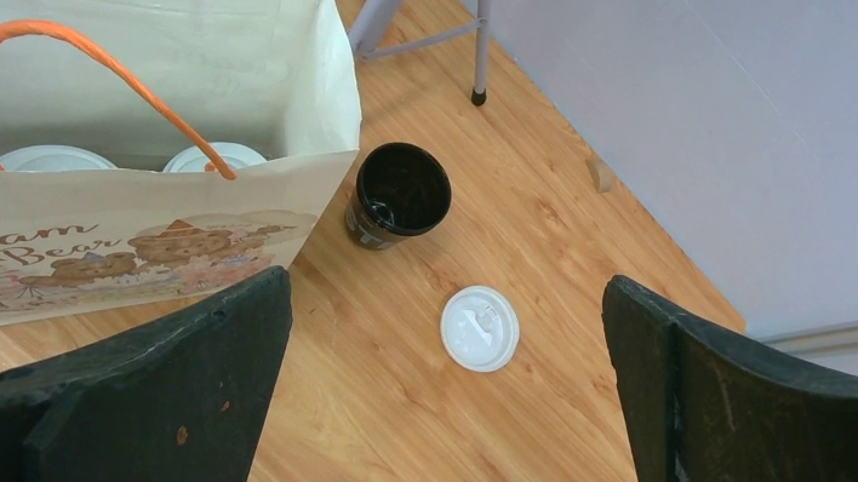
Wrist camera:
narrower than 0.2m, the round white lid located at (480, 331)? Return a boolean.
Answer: True
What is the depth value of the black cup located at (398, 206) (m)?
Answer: Approx. 0.547m
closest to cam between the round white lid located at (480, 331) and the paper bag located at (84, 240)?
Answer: The paper bag
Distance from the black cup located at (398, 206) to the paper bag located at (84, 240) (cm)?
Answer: Approx. 29.8cm
